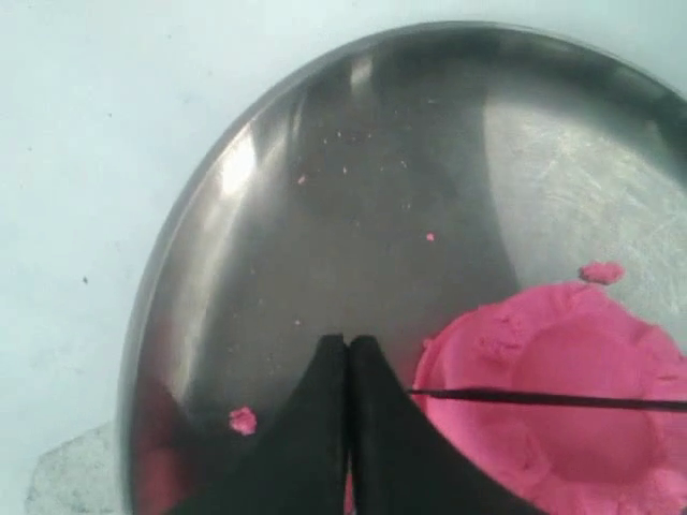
Query: If I'm looking through this camera, how far away is the point at [184, 462]? [centimeters] Digits only.
Result: 13.4
Query: How far is the point at [184, 462] located from the point at [415, 441]? [centimeters] Digits only.
Result: 8.2
Query: Depth check: is the point at [415, 441] in front of the point at [216, 250] from the camera's point of view?
Result: Yes
Query: Is the point at [232, 439] farther from the camera than the point at [633, 171]?
Result: No
Query: If you measured straight from the point at [34, 313] to the point at [232, 439] with a ruler, what would you get? [centimeters] Digits only.
Result: 6.3
